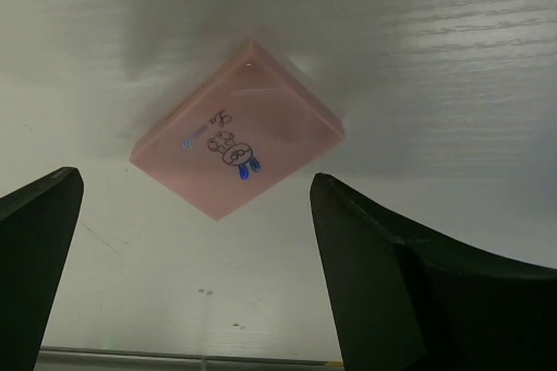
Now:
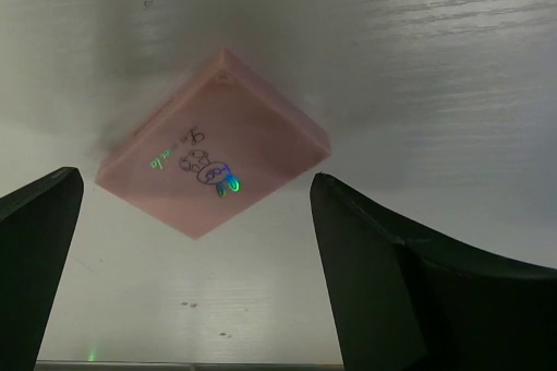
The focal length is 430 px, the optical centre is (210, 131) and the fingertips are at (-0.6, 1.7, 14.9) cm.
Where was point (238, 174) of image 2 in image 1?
[259, 156]
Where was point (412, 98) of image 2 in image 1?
[418, 91]
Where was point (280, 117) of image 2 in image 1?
[299, 102]
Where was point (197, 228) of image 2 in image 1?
[219, 209]
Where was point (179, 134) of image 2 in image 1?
[209, 116]
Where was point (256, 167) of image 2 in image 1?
[276, 150]
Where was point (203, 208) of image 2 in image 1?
[226, 189]
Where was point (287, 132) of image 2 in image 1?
[305, 117]
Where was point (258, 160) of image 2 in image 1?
[278, 143]
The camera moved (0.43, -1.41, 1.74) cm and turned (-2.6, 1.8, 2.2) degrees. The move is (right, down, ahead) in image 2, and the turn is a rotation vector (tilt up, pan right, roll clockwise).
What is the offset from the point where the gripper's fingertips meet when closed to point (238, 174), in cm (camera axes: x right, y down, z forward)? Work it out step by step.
In image 1: (259, 156)
Lens distortion: small
Without the rotation = (259, 156) rotated by (2.6, -1.8, -2.2) degrees = (246, 135)
Parallax in y = 135 - 174 = -39 px
Pixels from centre = 135 - 131 = 4 px
Depth = (focal length * move down - pixels from centre * move ahead) / parallax = (430 * (-1.41) - 4 * 1.74) / (-39) = (-606.3 - 6.96) / (-39) = -613.26 / (-39) = 15.7 cm
Right of the camera = (x - centre x) * depth / focal length = (238 - 210) * 15.7 / 430 = 1.0 cm
Down from the camera = (y - centre y) * depth / focal length = (174 - 131) * 15.7 / 430 = 1.6 cm
Offset = (right, down, depth) - fingertips = (1.0, 1.6, 15.7) - (-0.6, 1.7, 14.9) = (1.6, -0.1, 0.8) cm
Is that point where the fingertips would close? maybe
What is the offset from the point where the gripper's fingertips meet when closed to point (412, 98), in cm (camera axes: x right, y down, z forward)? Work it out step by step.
In image 1: (418, 91)
Lens distortion: small
Without the rotation = (418, 91) rotated by (2.6, -1.8, -2.2) degrees = (401, 64)
Parallax in y = 64 - 98 = -34 px
Pixels from centre = 64 - 131 = -67 px
Depth = (focal length * move down - pixels from centre * move ahead) / parallax = (430 * (-1.41) - (-67) * 1.74) / (-34) = (-606.3 - (-116.58)) / (-34) = -489.72 / (-34) = 14.4 cm
Right of the camera = (x - centre x) * depth / focal length = (412 - 210) * 14.4 / 430 = 6.8 cm
Down from the camera = (y - centre y) * depth / focal length = (98 - 131) * 14.4 / 430 = -1.1 cm
Offset = (right, down, depth) - fingertips = (6.8, -1.1, 14.4) - (-0.6, 1.7, 14.9) = (7.4, -2.8, -0.5) cm
Is that point where the fingertips would close? no
